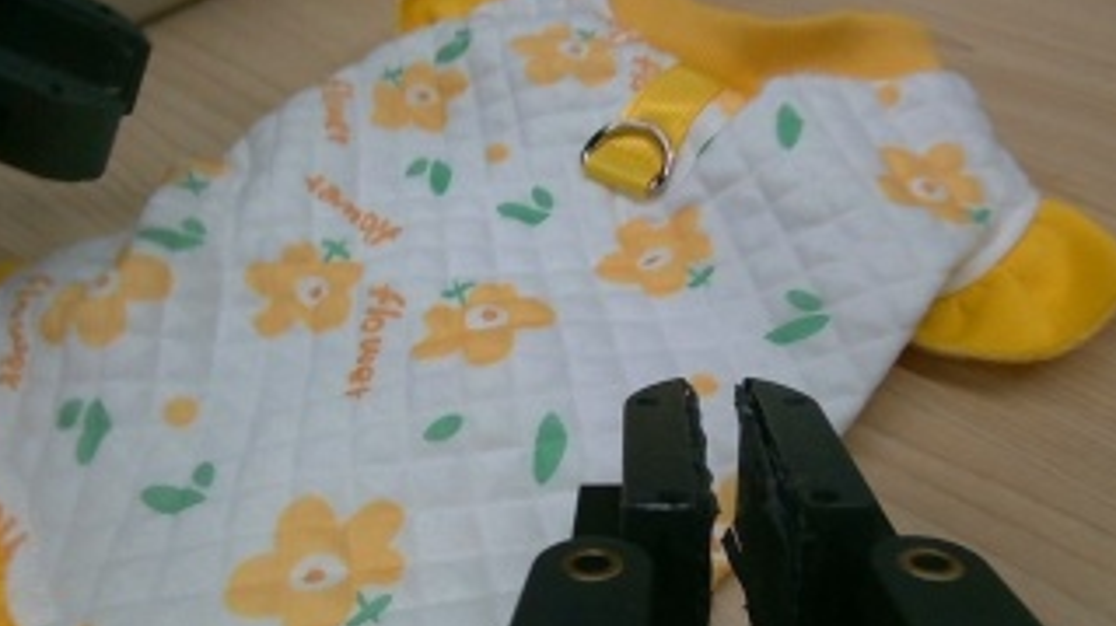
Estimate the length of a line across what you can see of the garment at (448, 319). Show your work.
Real size ≈ 24.0 cm
Endpoints: (5, 550), (936, 66)
Apparent size = sqrt((936 - 5)^2 + (550 - 66)^2) = 1049 px
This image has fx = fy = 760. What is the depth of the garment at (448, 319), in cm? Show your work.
Depth = focal length * real size / apparent size = 760 * 24.0 / 1049 = 17.4 cm
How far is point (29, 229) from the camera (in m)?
0.220
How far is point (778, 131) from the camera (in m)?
0.186
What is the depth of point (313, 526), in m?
0.138
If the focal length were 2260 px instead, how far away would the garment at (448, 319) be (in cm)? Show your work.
Depth = focal length * real size / apparent size = 2260 * 24.0 / 1049 = 51.7 cm
